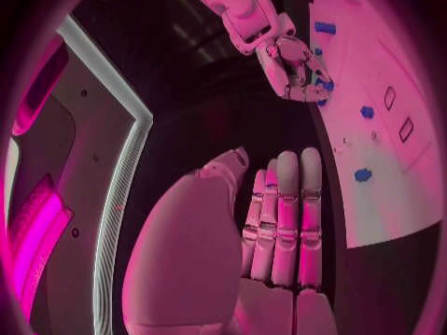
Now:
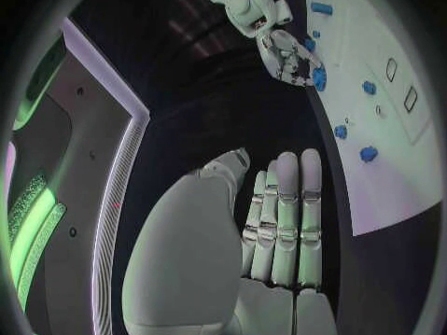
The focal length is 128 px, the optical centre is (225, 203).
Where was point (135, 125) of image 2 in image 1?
[139, 128]
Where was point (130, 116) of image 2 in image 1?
[133, 118]
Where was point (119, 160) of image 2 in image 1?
[122, 163]
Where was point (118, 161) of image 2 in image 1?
[121, 164]
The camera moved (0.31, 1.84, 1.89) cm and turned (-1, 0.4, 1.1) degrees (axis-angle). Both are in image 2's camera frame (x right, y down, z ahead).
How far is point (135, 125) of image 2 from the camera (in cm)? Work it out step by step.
Match in image 1: (139, 128)
Lens distortion: too large to triangulate
Estimated depth: about 127.9 cm
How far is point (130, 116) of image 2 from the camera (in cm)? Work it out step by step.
Match in image 1: (133, 118)
Lens distortion: too large to triangulate
Estimated depth: about 123.1 cm
